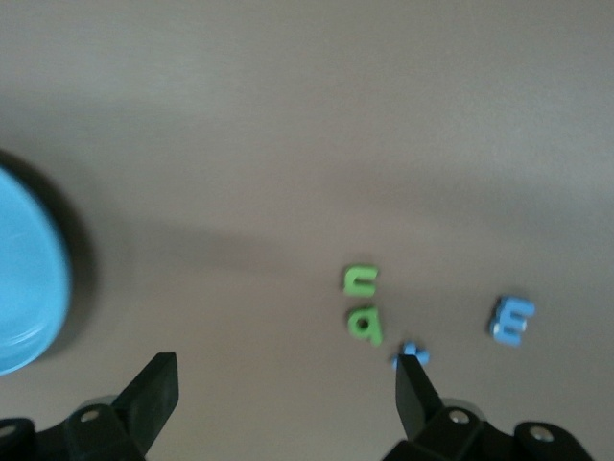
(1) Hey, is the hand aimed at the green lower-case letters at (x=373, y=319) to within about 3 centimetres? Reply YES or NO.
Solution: NO
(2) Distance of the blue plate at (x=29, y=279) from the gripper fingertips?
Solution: 26.6 centimetres
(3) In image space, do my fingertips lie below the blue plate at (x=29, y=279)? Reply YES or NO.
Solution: YES
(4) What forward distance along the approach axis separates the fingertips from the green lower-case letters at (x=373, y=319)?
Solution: 13.3 centimetres
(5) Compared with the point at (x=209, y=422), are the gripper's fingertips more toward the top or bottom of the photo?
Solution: top
